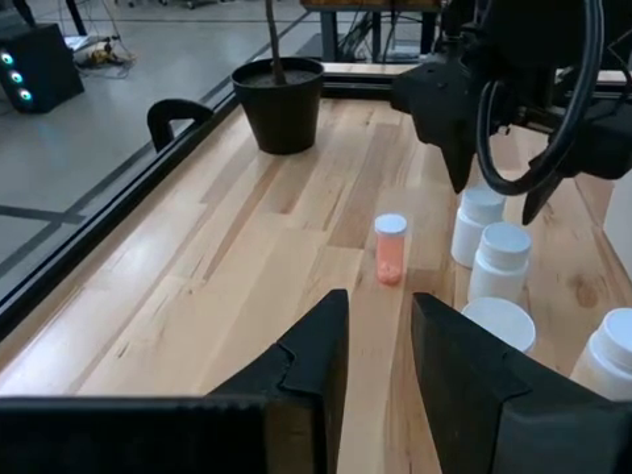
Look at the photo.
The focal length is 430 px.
point x=516, y=32 vs point x=75, y=321 farther ... point x=75, y=321
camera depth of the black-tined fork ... not in this picture
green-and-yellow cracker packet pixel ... not in frame
orange-tinged bottle position in the image ... x=390, y=248
